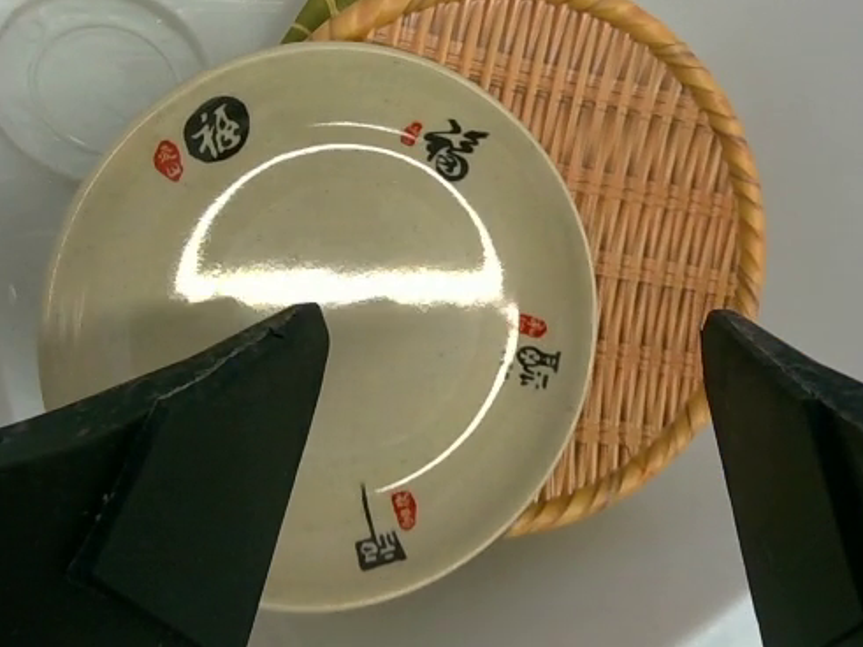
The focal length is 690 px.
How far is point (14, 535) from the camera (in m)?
0.063
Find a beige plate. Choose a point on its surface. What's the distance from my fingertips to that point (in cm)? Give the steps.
Where the fingertips would meet: pixel (510, 323), depth ≈ 14.9 cm
Beige plate: pixel (343, 176), depth ≈ 19.8 cm
Ahead = object depth - fingertip depth = 19.8 - 14.9 = 4.9 cm
Right of the fingertips ≈ -5.0 cm
Down from the fingertips ≈ -3.7 cm
Straight-line distance = √(ahead² + right² + down²) = √(4.9² + (-5.0)² + (-3.7)²) = 7.9 cm
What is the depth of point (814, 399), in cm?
9.2
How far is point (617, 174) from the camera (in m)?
0.233
